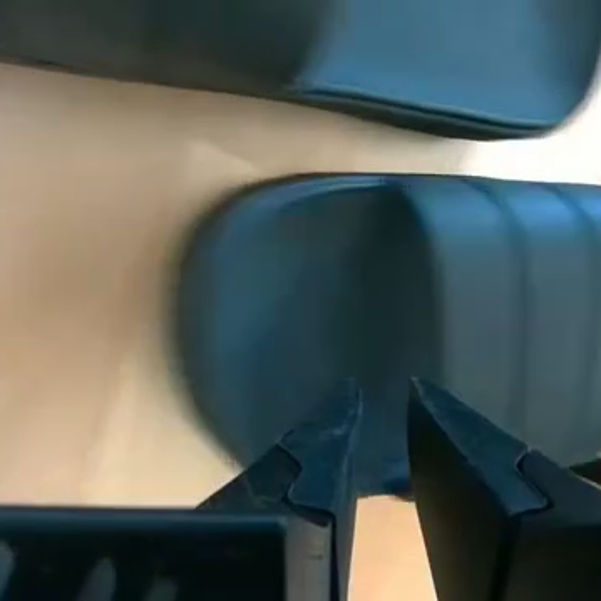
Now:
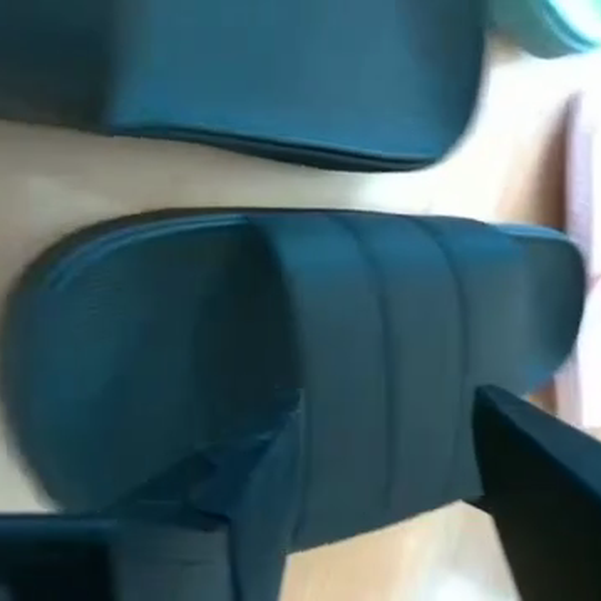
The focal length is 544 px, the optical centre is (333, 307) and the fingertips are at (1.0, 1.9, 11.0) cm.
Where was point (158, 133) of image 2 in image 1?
[318, 98]
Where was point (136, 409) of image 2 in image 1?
[283, 361]
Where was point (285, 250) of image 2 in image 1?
[429, 210]
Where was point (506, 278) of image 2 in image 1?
out of view
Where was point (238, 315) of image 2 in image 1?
[376, 273]
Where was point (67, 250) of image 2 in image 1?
[224, 209]
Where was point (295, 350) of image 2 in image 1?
[432, 306]
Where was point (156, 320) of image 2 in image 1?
[302, 276]
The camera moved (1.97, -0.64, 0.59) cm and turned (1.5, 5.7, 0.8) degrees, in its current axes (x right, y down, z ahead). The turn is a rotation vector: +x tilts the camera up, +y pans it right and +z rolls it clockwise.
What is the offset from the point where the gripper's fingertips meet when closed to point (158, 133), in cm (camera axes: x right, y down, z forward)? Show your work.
In image 1: (318, 98)
Lens distortion: small
With the camera's turn undone = (318, 98) rotated by (-1.5, -5.7, -0.8) degrees = (261, 113)
Disparity in x = 261 − 158 = 103 px
Pixels from centre = 261 − 333 = -72 px
Depth = (focal length × move right − pixels from centre × move ahead) ÷ disparity = (544 × 1.97 − (-72) × 0.59) ÷ 103 = (1071.68 − (-42.48)) ÷ 103 = 1114.16 ÷ 103 = 10.8 cm
Right of the camera = (x − centre x) × depth ÷ focal length = (158 − 333) × 10.8 ÷ 544 = -3.5 cm
Down from the camera = (y − centre y) × depth ÷ focal length = (133 − 307) × 10.8 ÷ 544 = -3.5 cm
From the fingertips = (right, down, depth) − fingertips = (-3.5, -3.5, 10.8) − (1.0, 1.9, 11.0) = (-4.5, -5.4, -0.2) cm
Is that point where the fingertips would close? no
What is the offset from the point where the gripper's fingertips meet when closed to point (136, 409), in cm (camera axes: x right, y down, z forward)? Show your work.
In image 1: (283, 361)
Lens distortion: small
With the camera's turn undone = (283, 361) rotated by (-1.5, -5.7, -0.8) degrees = (228, 377)
Disparity in x = 228 − 136 = 92 px
Pixels from centre = 228 − 333 = -105 px
Depth = (focal length × move right − pixels from centre × move ahead) ÷ disparity = (544 × 1.97 − (-105) × 0.59) ÷ 92 = (1071.68 − (-61.95)) ÷ 92 = 1133.63 ÷ 92 = 12.3 cm
Right of the camera = (x − centre x) × depth ÷ focal length = (136 − 333) × 12.3 ÷ 544 = -4.5 cm
Down from the camera = (y − centre y) × depth ÷ focal length = (409 − 307) × 12.3 ÷ 544 = 2.3 cm
From the fingertips = (right, down, depth) − fingertips = (-4.5, 2.3, 12.3) − (1.0, 1.9, 11.0) = (-5.5, 0.4, 1.3) cm
Is that point where the fingertips would close? no
